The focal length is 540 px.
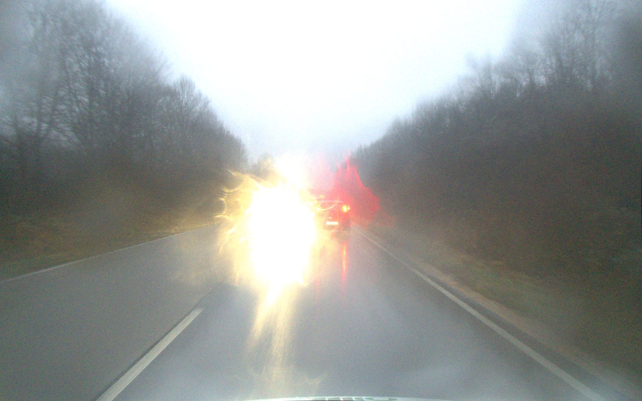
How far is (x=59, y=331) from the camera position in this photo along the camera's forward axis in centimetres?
616

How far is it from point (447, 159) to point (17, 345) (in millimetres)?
32737

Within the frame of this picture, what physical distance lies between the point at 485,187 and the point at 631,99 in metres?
6.34

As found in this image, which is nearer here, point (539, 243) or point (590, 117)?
point (539, 243)

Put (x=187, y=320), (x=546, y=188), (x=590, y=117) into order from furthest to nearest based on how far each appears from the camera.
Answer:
(x=590, y=117) → (x=546, y=188) → (x=187, y=320)

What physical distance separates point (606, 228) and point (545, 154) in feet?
17.0

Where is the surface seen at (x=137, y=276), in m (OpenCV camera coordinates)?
(-3.66, 1.46, 10.45)

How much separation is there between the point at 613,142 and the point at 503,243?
16.9ft

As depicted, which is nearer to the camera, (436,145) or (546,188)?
(546,188)

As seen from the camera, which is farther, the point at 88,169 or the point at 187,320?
the point at 88,169

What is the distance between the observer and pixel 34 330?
619 centimetres

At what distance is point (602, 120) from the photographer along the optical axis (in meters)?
20.1

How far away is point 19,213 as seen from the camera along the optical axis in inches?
747

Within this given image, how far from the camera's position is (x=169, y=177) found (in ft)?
129

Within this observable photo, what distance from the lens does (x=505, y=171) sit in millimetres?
22171

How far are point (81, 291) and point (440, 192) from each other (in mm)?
29320

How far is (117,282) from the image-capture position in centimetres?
965

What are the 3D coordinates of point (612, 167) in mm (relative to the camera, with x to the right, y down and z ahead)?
(10339, -1014, 19496)

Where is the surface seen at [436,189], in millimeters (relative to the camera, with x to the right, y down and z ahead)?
(7299, -489, 35730)

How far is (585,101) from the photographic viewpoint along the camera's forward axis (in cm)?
1988

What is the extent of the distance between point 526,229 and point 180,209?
85.5 feet

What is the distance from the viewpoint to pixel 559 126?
20922 mm

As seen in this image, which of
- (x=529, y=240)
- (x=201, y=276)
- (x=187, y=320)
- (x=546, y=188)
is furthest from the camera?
(x=529, y=240)
